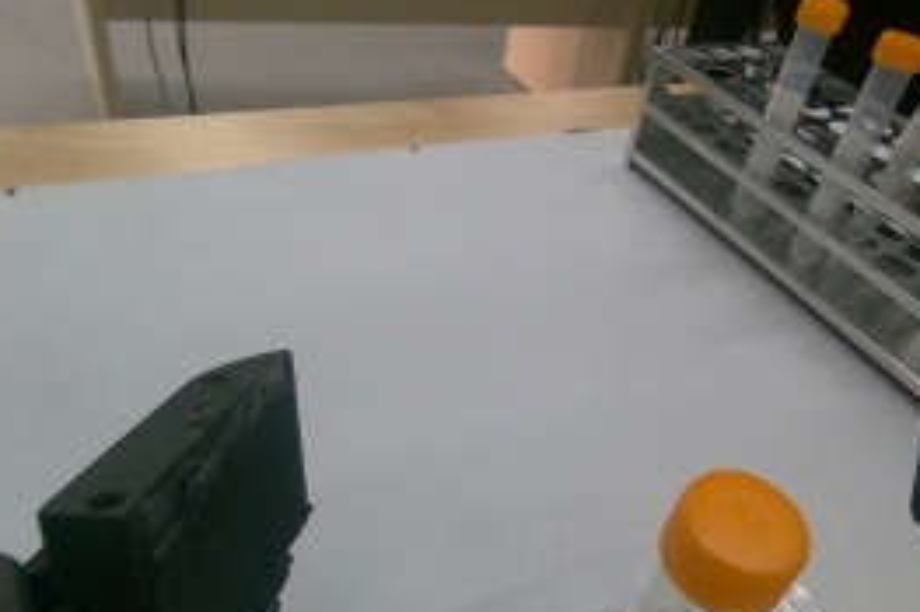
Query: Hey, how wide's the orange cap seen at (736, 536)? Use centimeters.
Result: 2.0 centimeters
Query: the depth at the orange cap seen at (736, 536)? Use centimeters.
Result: 11.3 centimeters
